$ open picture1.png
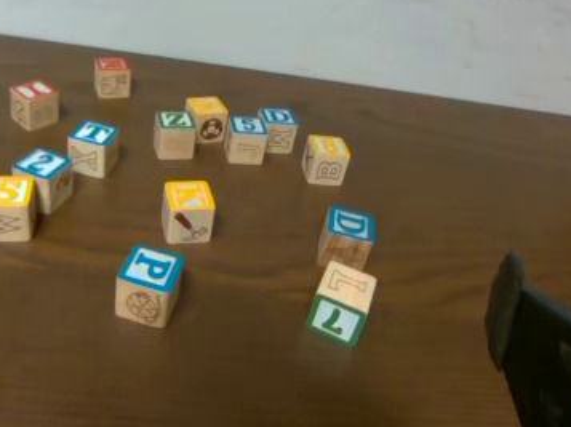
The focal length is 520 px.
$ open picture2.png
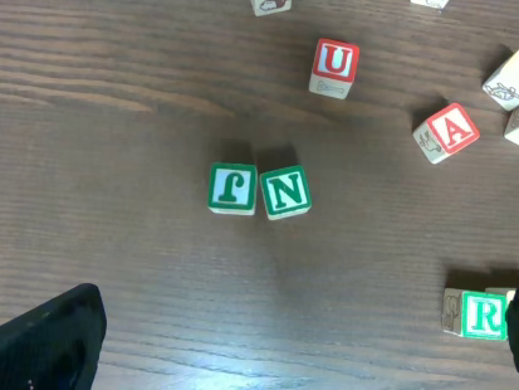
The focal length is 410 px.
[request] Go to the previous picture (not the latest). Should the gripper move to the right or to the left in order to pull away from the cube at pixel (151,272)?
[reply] Right.
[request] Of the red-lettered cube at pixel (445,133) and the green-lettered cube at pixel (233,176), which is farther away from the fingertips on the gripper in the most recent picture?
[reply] The red-lettered cube.
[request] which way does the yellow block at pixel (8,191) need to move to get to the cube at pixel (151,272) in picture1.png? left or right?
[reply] Right.
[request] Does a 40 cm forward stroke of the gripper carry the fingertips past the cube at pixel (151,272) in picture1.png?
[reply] Yes.
